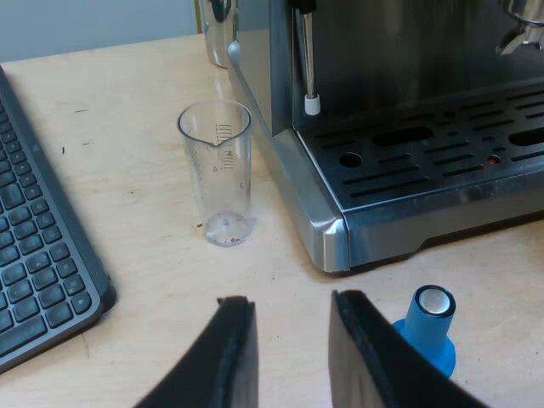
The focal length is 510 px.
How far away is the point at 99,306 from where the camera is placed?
1.219ft

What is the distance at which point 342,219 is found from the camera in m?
0.378

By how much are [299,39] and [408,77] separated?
11.8 cm

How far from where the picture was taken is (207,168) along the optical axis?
369mm

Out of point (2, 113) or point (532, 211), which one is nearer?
point (532, 211)

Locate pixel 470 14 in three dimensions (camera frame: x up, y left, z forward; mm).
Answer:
(169, -159, 432)

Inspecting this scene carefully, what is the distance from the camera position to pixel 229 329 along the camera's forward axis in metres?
0.099

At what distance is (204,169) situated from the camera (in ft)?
1.217

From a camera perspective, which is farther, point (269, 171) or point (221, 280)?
point (269, 171)

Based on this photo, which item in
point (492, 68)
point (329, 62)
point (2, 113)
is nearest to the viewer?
point (329, 62)

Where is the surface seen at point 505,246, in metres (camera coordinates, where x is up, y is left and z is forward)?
(-0.024, -0.188, 0.432)

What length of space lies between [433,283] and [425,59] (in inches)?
7.63

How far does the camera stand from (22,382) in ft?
1.149

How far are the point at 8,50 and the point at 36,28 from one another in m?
0.072

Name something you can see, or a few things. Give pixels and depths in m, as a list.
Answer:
- blue tamper [429, 327]: 0.310 m
- table [136, 102]: 0.585 m
- espresso machine [408, 144]: 0.437 m

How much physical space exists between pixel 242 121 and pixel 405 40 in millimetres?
161

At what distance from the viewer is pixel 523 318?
38.3 cm

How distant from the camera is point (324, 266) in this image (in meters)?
0.390
